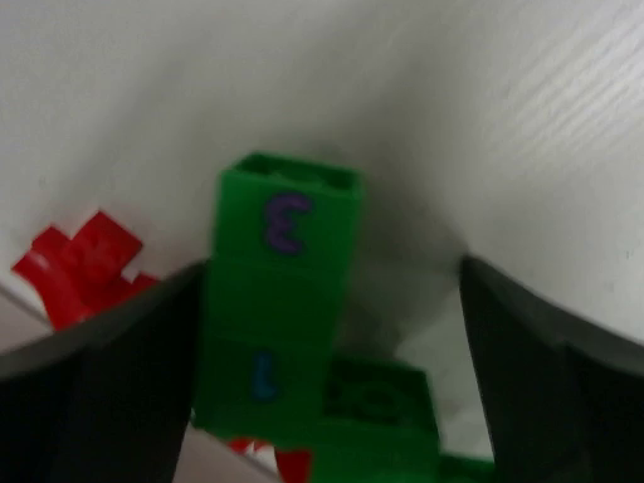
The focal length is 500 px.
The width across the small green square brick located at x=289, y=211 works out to 1.2 inches.
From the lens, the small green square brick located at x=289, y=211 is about 4.0 inches away.
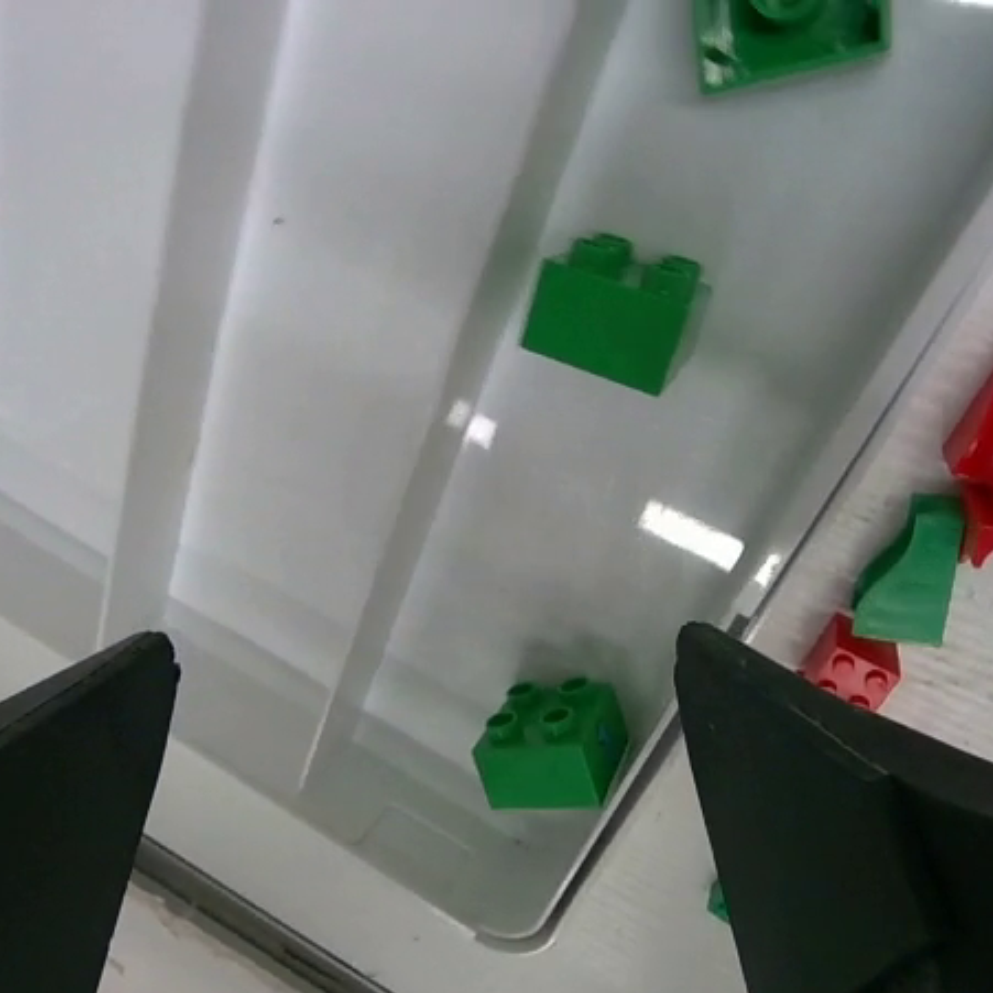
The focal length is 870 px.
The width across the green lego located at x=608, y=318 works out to 1.2 inches.
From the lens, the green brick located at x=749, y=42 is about 6.2 inches away.
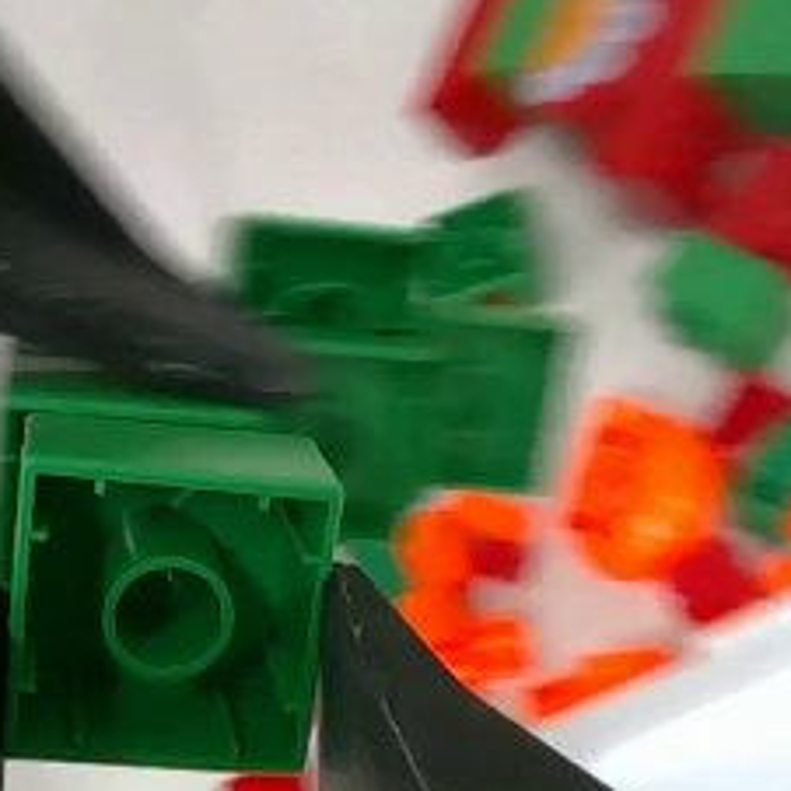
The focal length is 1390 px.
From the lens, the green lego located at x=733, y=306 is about 14.0 inches away.
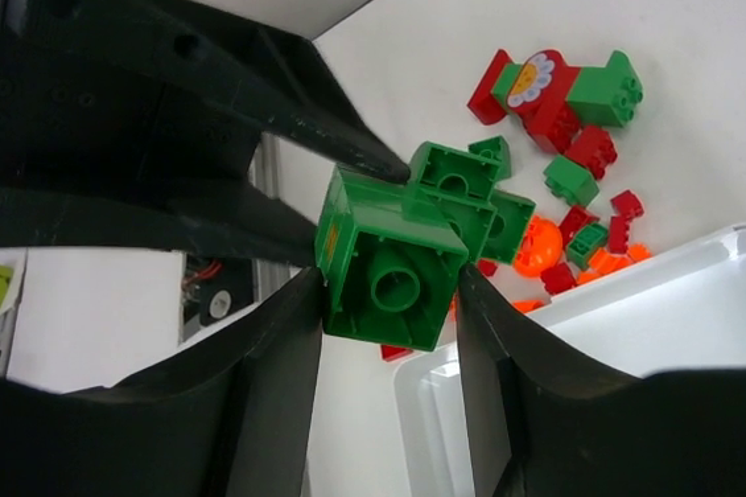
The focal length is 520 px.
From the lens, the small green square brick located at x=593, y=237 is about 14.7 inches away.
